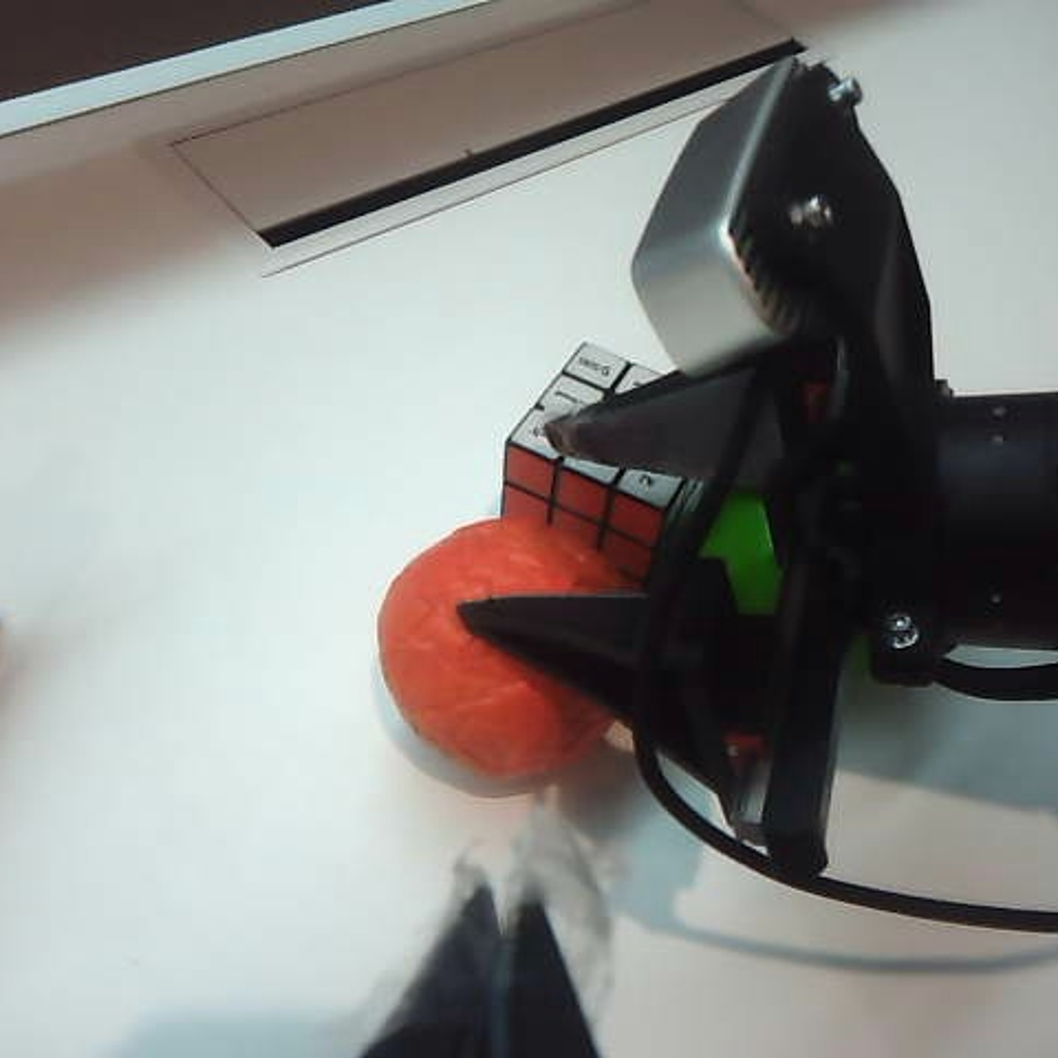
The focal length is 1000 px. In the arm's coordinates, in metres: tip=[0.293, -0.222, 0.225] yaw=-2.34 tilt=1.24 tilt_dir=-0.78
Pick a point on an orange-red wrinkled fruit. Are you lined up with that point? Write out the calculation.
Orange-red wrinkled fruit: at (488, 710)
Going straight down, the gripper lands: below the picture
Gap right in the picture ≈ -0.012 m
Gap up in the picture ≈ 0.102 m
Picture right, in the arm's axes = (cos(yaw), sin(yaw)) = (cos(-2.34), sin(-2.34)) = (-0.696, -0.718)
Picture up, in the arm's axes = (-sin(yaw), cos(yaw)) = (0.718, -0.696)
Move = gap right × picture right + gap up × picture up = -0.012 × (-0.696, -0.718) + 0.102 × (0.718, -0.696) = (0.082, -0.062) m
New position = tip + move = (0.293, -0.222) + (0.082, -0.062) = (0.375, -0.284) m
Distance to move = √(0.082² + (-0.062)²) = 0.103 m
Lined up (within 0.02 m)? 0.103 ≥ 0.02, so no
